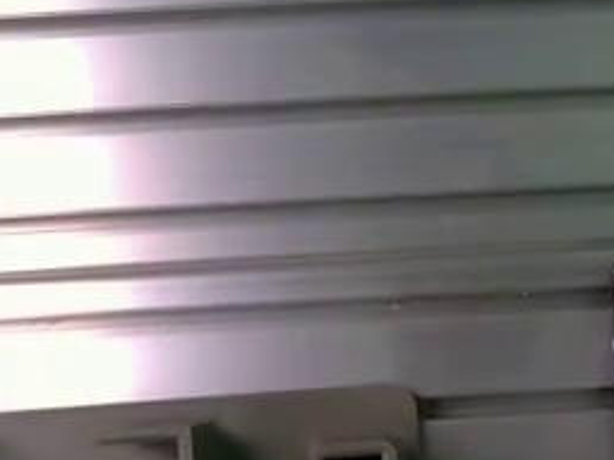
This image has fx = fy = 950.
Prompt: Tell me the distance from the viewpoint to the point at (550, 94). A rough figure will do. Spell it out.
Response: Fifteen inches

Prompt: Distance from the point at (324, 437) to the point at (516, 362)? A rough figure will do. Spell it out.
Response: Three inches

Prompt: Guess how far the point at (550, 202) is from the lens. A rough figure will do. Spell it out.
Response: Fifteen inches

